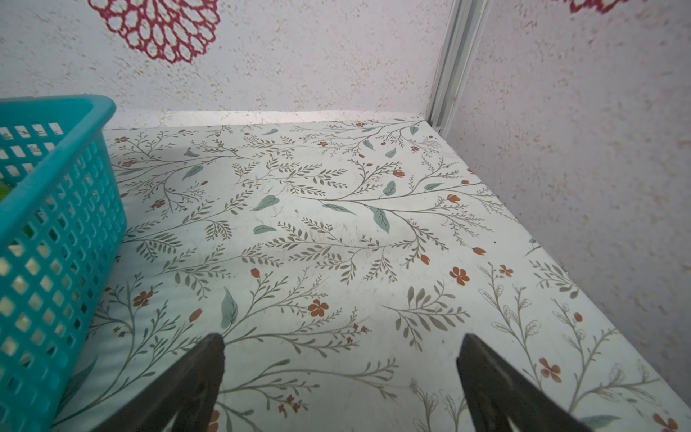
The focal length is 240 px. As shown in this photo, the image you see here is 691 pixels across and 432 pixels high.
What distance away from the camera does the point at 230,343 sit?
169 mm

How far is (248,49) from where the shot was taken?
387mm

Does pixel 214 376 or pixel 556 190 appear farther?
pixel 556 190

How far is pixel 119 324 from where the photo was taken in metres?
0.175

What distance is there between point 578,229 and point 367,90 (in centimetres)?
36.9

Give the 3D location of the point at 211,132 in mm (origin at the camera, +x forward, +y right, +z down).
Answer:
(390, -214, -117)

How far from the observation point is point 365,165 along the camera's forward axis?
339 millimetres

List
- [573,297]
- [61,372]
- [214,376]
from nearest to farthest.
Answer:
[214,376] < [61,372] < [573,297]

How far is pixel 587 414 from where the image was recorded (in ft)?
0.490

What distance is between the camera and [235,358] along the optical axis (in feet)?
0.536

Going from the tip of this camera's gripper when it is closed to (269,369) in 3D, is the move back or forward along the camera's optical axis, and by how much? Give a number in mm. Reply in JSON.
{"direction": "forward", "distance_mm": 65}

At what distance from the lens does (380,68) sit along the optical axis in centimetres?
43.7

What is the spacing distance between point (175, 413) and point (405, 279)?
0.176 metres

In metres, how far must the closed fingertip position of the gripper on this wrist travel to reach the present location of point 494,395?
0.052

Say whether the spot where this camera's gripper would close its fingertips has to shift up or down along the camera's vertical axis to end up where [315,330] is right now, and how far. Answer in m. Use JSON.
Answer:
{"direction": "down", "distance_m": 0.033}

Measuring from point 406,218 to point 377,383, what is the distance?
154 mm

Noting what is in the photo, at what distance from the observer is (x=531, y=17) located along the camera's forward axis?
0.303 meters

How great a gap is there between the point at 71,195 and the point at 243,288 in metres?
0.123

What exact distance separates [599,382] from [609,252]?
0.140m

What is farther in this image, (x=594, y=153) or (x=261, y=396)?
(x=594, y=153)

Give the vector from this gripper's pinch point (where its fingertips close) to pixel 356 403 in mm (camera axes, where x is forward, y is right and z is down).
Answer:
(55, 9, 61)

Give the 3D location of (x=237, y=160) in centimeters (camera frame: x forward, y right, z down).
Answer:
(33.6, -14.8, -6.5)

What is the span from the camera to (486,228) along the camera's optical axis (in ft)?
0.853

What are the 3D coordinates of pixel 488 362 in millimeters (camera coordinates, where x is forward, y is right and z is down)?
(77, 46, 45)

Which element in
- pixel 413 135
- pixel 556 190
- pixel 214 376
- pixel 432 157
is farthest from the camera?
pixel 413 135

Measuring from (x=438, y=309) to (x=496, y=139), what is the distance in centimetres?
29.5
